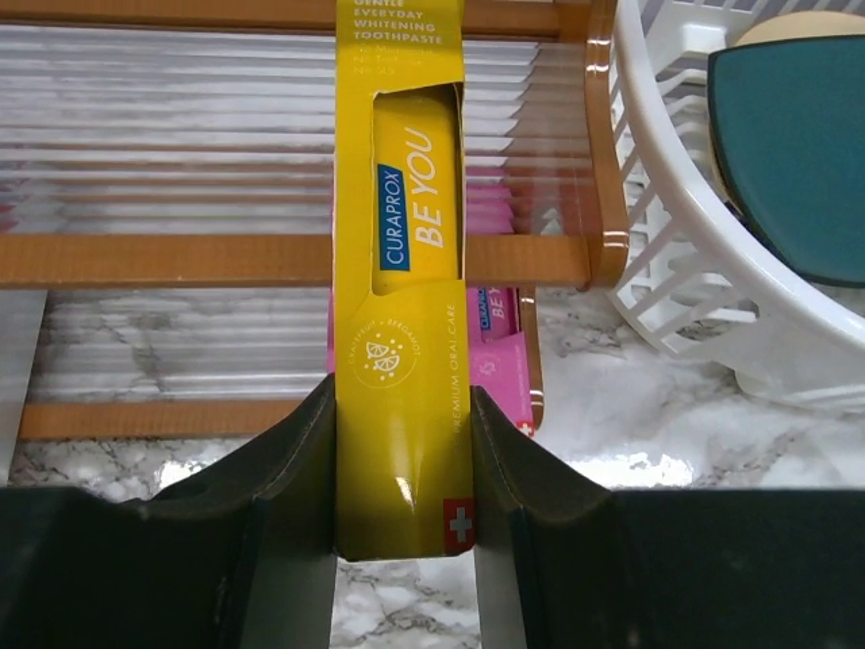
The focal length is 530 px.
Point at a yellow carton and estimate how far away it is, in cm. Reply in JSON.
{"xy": [400, 331], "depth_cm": 12.6}
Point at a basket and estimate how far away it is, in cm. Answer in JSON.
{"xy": [700, 290], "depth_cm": 28.6}
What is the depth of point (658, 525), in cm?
3.3
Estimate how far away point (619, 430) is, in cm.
35.4
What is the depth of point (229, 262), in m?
0.201
